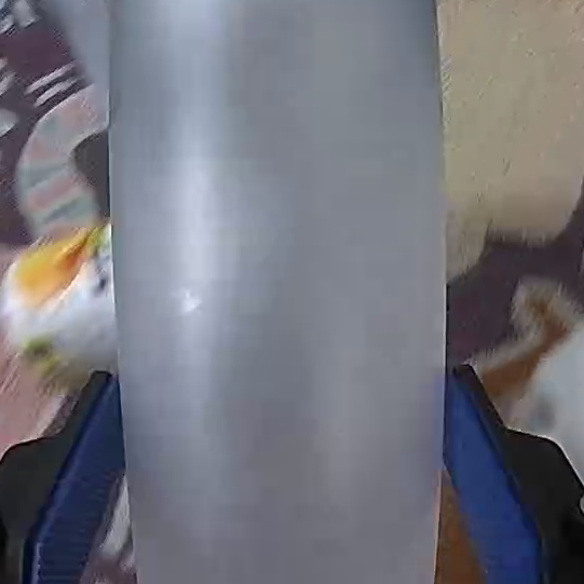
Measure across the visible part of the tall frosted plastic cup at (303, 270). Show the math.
Real size ≈ 5.7 cm
Opposite edges: (114, 277), (444, 266)
Size in the image = √((444 − 114)² + (277 − 266)²) = 330 px
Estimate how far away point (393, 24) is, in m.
0.116
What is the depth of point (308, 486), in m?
0.096
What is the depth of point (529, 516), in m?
0.073
